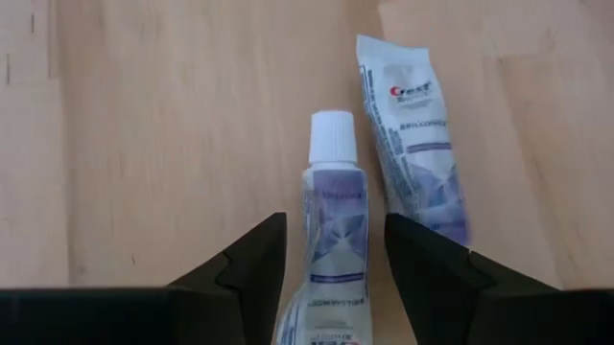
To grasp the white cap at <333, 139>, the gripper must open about 1.5 cm.
